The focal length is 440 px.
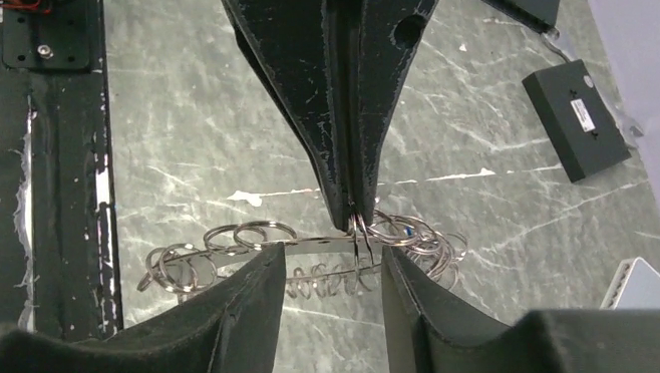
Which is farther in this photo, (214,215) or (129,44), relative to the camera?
(129,44)

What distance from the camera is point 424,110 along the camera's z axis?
1.774 ft

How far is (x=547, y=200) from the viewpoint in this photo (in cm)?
55.5

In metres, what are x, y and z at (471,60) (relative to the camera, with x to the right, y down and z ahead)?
(0.193, -0.170, 0.585)

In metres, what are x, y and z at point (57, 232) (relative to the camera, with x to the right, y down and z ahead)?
(-0.240, 0.041, 0.393)

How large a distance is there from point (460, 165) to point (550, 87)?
0.182 meters

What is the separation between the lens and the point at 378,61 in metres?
0.104

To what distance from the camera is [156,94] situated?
455 mm

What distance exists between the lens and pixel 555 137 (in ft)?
1.897

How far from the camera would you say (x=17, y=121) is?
408 mm

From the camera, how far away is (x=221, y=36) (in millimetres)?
494

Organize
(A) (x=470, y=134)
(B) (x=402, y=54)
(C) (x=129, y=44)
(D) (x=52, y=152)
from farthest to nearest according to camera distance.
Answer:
(A) (x=470, y=134) → (C) (x=129, y=44) → (D) (x=52, y=152) → (B) (x=402, y=54)

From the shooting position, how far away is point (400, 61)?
10.6 centimetres

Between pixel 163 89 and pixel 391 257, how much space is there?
0.400 metres

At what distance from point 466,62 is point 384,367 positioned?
1.319ft

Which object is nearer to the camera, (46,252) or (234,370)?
(234,370)

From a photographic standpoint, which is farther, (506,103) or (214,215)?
(506,103)

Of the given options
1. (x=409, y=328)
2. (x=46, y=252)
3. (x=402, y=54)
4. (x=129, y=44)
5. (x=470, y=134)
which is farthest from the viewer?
(x=470, y=134)

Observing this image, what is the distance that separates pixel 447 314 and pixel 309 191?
0.389m

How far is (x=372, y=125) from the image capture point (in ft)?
0.397

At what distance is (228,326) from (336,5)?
0.069 meters

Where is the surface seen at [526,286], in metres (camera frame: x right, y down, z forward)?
(0.237, 0.120, 0.509)

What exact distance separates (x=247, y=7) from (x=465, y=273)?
462mm
